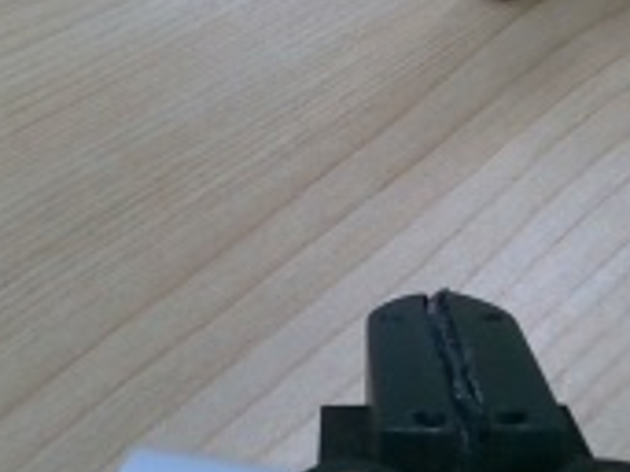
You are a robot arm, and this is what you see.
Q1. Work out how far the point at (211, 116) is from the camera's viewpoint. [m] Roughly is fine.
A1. About 0.19 metres.

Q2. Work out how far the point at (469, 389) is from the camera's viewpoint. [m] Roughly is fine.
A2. About 0.08 metres.

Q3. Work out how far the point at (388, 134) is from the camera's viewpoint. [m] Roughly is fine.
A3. About 0.18 metres.

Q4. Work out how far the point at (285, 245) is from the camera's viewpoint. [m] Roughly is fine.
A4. About 0.17 metres.

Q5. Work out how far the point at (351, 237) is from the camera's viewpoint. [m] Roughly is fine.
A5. About 0.17 metres.

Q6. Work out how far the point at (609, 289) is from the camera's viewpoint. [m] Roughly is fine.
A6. About 0.16 metres.

